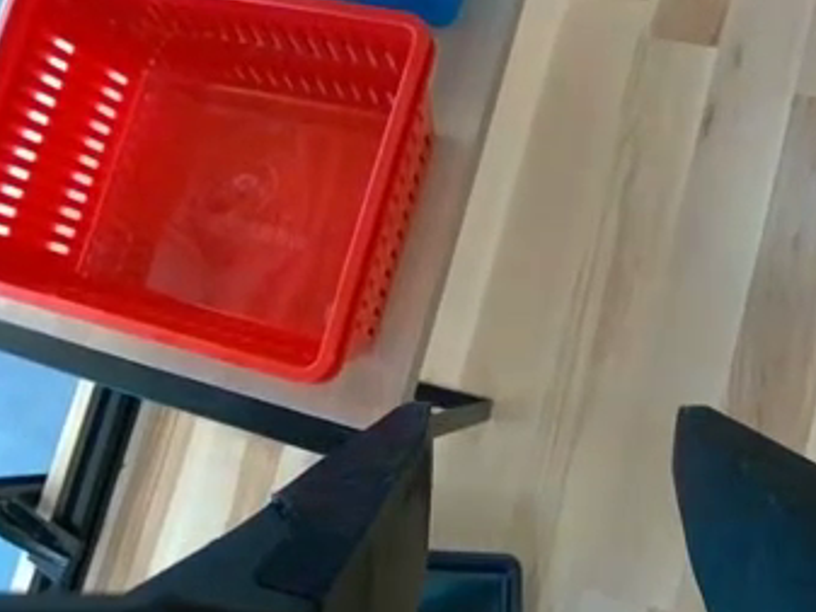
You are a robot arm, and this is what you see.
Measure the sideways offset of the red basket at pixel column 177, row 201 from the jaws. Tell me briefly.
Something like 0.136 m to the left.

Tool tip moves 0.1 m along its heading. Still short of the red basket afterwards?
Yep

